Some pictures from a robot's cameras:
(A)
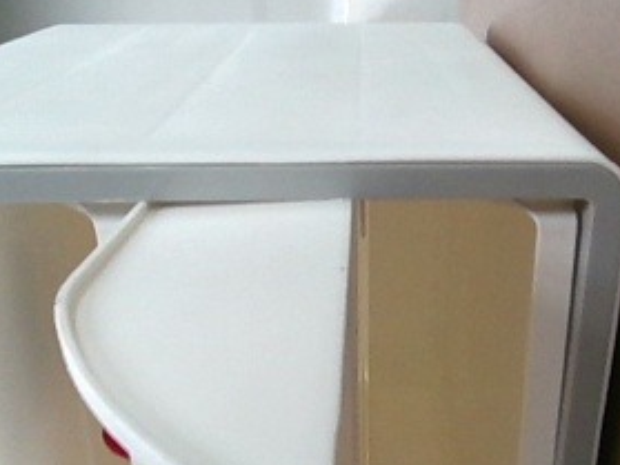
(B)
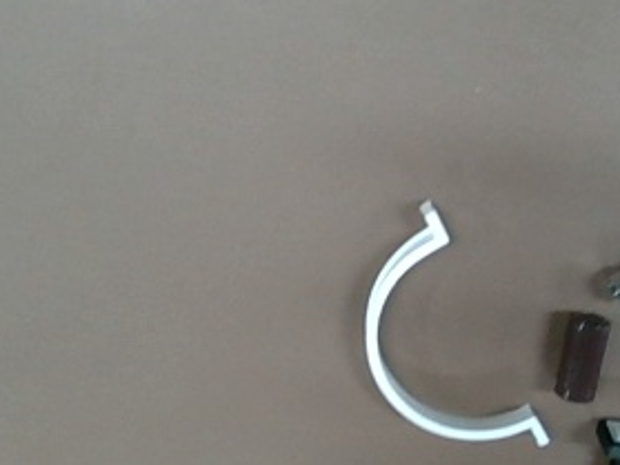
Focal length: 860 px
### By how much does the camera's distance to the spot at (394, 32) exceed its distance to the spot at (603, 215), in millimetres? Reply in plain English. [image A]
The spot at (394, 32) sits 281 mm further back.

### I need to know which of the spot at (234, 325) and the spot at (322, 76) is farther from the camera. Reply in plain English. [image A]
The spot at (322, 76) sits farther back.

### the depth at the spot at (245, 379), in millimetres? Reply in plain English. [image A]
I'd say 172 mm.

